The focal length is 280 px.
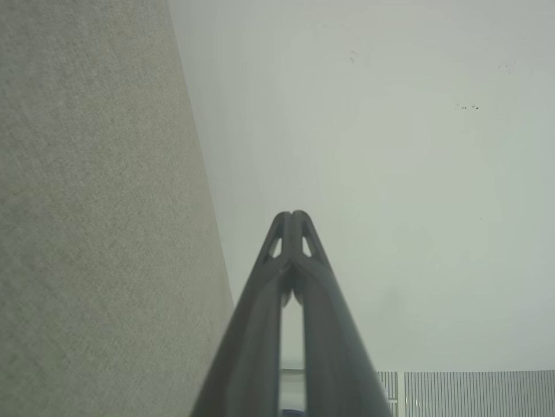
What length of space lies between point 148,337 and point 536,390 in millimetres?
1372

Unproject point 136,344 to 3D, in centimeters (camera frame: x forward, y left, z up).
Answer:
(23.6, 11.3, -10.9)

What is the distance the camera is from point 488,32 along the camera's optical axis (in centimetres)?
44.6

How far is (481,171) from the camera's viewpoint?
57.9cm

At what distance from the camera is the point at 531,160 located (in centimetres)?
54.5

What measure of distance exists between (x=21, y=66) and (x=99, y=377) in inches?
7.58

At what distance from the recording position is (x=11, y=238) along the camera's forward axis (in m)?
0.139

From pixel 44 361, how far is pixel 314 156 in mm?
557

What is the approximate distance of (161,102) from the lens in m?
0.269

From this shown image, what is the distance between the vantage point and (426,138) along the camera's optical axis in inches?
22.53

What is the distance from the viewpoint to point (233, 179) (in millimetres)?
687

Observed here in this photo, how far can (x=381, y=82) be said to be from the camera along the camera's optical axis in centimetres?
52.6

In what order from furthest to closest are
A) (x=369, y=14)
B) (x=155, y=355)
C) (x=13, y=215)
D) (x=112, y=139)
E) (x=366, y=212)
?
(x=366, y=212), (x=369, y=14), (x=155, y=355), (x=112, y=139), (x=13, y=215)

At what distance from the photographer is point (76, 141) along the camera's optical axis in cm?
17.3

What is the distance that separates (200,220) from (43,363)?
224mm

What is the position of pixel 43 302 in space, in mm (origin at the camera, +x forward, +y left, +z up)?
(157, 125, -50)

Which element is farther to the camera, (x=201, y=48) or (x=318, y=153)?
(x=318, y=153)

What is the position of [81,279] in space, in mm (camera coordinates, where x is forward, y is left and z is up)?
(181, 120, -43)

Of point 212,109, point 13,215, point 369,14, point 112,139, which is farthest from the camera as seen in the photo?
point 212,109

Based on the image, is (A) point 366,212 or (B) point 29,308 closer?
(B) point 29,308

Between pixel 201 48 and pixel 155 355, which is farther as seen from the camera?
pixel 201 48

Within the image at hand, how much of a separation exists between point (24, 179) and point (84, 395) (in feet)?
0.459

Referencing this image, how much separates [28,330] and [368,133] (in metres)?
0.589
